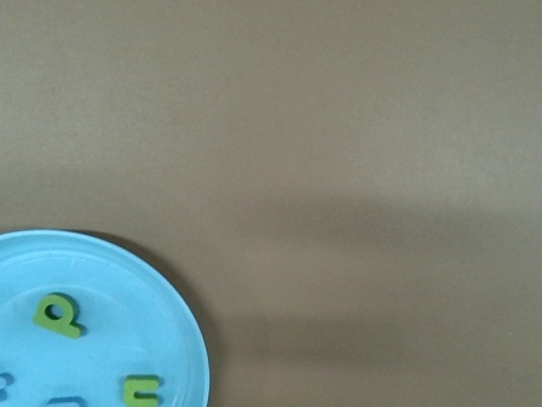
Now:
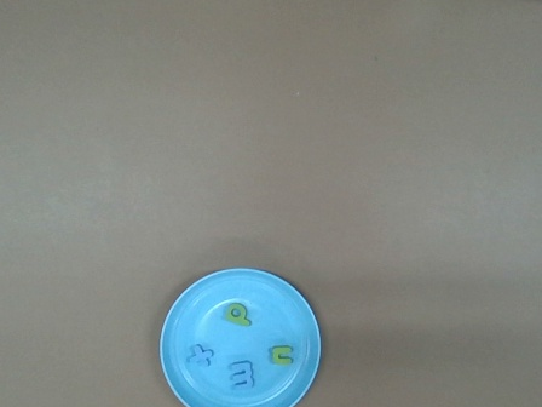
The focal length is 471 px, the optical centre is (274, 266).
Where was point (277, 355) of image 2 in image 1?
[133, 392]
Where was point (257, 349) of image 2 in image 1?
[96, 378]
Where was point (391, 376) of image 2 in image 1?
out of view
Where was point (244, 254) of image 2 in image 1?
[78, 203]
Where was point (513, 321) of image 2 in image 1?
out of view
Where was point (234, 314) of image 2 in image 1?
[51, 314]
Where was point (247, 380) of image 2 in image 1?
out of view
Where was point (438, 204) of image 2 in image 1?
[456, 142]
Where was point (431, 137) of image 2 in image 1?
[462, 8]
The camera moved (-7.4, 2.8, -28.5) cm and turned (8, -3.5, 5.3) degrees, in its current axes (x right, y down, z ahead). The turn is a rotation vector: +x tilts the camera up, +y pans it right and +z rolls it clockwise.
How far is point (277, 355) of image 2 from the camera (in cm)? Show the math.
In image 1: (133, 392)
Lens distortion: small
With the camera's turn undone = (133, 392) rotated by (-8, 3.5, -5.3) degrees = (173, 475)
Shift in y = 475 - 355 = 120 px
Pixels from centre = 475 - 266 = 209 px
Depth = (focal length * move down - pixels from centre * move ahead) / shift = (471 * 2.8 - 209 * (-28.5)) / 120 = (1318.8 - (-5956.5)) / 120 = 7275.3 / 120 = 60.6 cm
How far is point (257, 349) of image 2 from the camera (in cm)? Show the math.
In image 1: (96, 378)
Lens distortion: small
With the camera's turn undone = (96, 378) rotated by (-8, 3.5, -5.3) degrees = (135, 463)
Shift in x = 135 - 257 = -122 px
Pixels from centre = 135 - 274 = -139 px
Depth = (focal length * move right - pixels from centre * move ahead) / shift = (471 * (-7.4) - (-139) * (-28.5)) / (-122) = (-3485.4 - 3961.5) / (-122) = -7446.9 / (-122) = 61.0 cm
